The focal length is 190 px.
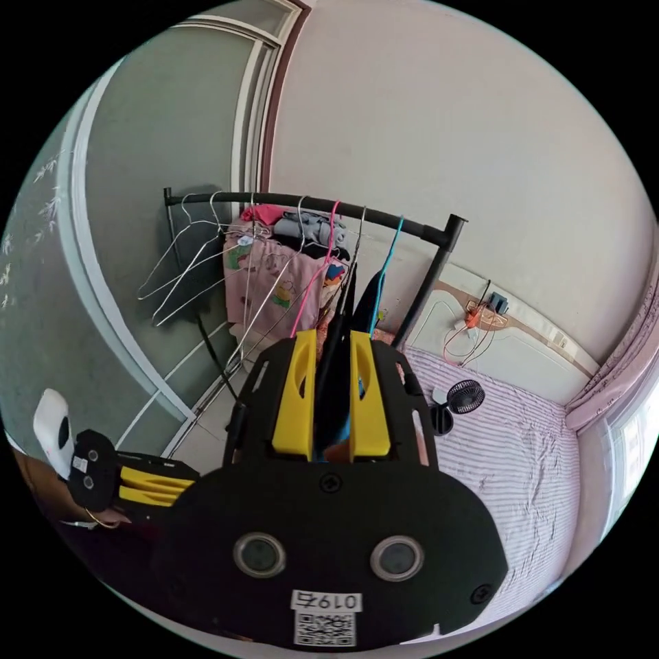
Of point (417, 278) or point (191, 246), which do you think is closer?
point (191, 246)

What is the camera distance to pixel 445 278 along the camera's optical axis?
1057 millimetres

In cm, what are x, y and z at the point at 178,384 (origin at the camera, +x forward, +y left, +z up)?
(115.1, 116.5, -39.0)

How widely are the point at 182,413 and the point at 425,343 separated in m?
1.977

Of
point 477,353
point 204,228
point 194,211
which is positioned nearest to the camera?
point 194,211

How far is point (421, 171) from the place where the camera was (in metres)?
0.791

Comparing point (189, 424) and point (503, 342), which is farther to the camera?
point (189, 424)

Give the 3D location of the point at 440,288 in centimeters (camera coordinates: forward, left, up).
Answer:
(108.8, -68.5, 27.8)

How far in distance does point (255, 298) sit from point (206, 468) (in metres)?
1.346

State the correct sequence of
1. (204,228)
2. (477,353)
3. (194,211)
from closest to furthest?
(194,211), (204,228), (477,353)

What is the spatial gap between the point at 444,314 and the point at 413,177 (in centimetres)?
87.0

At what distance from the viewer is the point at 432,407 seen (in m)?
1.020

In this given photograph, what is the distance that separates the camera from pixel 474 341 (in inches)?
43.73

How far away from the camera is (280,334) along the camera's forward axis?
1.230 m

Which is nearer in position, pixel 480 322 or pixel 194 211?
pixel 194 211

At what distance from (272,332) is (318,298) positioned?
0.448 m

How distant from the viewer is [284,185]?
1078 mm

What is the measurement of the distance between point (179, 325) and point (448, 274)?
1773 millimetres

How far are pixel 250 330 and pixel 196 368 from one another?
0.596 meters

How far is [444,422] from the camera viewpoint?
0.974 m

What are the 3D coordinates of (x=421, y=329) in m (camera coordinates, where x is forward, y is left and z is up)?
(1.265, -0.629, 0.020)

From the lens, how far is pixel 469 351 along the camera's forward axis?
3.812 feet

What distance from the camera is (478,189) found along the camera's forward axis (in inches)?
28.15
